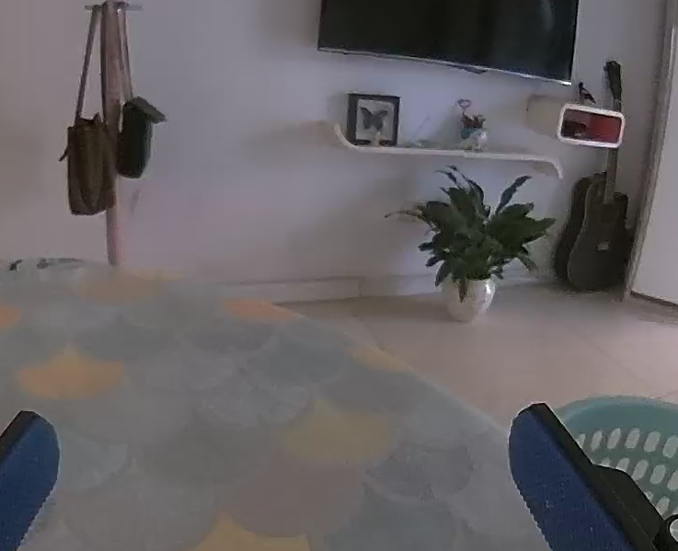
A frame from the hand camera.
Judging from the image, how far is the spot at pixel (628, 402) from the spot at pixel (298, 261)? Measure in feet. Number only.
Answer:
5.3
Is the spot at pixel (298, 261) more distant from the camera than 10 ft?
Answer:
no
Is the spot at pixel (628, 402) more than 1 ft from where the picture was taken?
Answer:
yes
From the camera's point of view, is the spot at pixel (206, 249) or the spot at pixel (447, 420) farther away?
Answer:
spot at pixel (206, 249)
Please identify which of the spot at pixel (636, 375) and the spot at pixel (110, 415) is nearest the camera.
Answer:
spot at pixel (110, 415)
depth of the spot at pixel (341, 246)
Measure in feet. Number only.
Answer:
6.7
